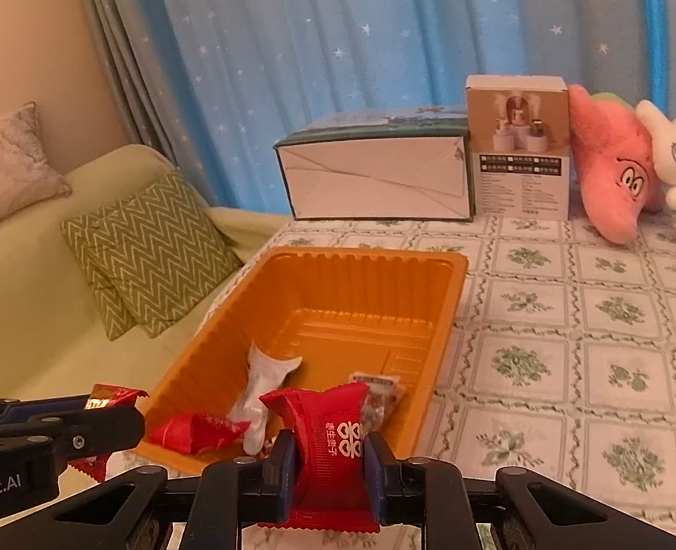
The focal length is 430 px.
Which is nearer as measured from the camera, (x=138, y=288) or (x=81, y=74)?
(x=138, y=288)

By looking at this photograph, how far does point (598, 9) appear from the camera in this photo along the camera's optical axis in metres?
0.511

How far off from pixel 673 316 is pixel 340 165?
462 mm

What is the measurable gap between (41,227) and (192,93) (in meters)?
0.620

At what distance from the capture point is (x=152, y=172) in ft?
4.159

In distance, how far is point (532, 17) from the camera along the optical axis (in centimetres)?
64.2

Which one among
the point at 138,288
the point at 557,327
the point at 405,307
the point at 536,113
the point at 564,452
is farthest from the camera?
the point at 138,288

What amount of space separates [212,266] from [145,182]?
1.161 feet

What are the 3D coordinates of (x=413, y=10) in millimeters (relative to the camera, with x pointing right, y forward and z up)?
(156, 777, 552)

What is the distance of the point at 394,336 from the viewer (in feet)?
1.372

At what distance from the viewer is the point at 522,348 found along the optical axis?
368mm

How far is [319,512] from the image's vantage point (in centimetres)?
12.6

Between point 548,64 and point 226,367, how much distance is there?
29.35 inches

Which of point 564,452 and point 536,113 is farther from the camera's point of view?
point 536,113

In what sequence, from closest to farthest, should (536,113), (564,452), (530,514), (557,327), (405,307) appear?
(530,514) → (564,452) → (557,327) → (405,307) → (536,113)

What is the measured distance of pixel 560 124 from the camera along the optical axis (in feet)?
1.565

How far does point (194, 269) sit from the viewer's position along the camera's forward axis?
119.6 centimetres

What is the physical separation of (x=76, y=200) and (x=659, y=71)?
1.418m

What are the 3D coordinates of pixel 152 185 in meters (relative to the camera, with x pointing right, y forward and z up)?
(-0.550, 1.214, 0.282)

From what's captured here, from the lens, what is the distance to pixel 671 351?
1.040 feet

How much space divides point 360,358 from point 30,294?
3.507 feet

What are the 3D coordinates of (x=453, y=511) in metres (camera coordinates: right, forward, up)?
(0.021, 0.068, -0.042)

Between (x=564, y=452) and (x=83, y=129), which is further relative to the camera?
(x=83, y=129)
